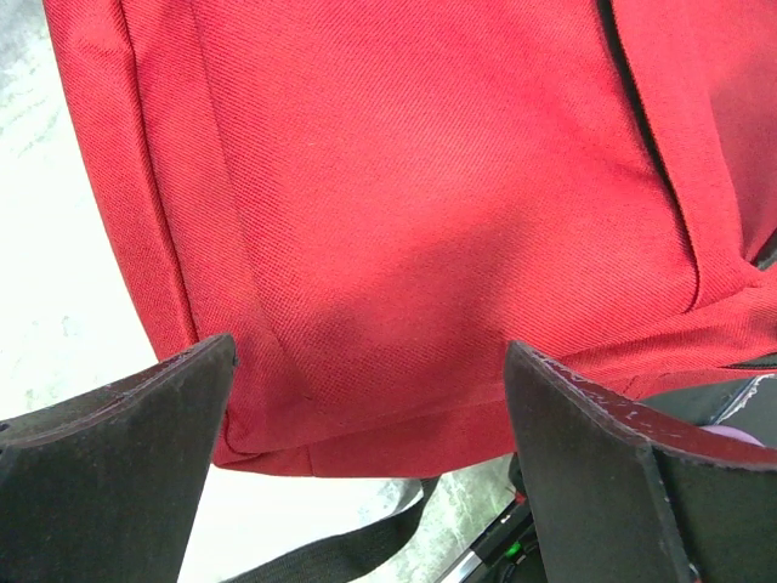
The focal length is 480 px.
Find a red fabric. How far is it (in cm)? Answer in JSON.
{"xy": [381, 191], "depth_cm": 15.4}
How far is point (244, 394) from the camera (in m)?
0.173
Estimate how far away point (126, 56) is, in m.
0.181
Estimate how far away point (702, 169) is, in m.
0.163
